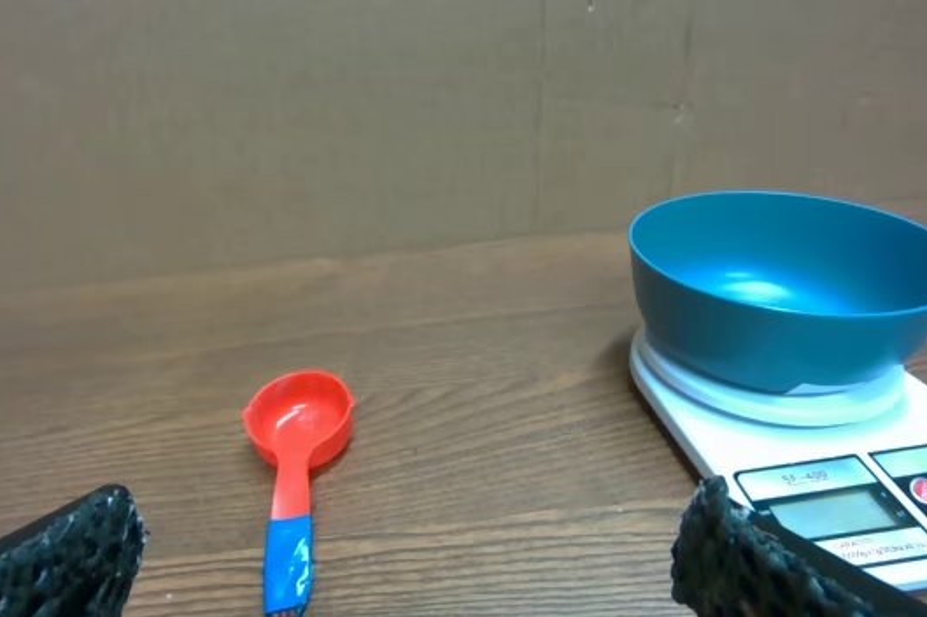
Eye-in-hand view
How far would the fingers have to move in a straight line to touch the TARE button at <926, 491>? Use millimetres.
304
lateral delta fingertips to the scoop at <298, 412>
Use millimetres.
left by 77
how far ahead of the gripper tips is the scoop at <298, 412> along its axis
Use millimetres.
232
Does the blue bowl at <799, 288> lie left or right of the jaws?
right
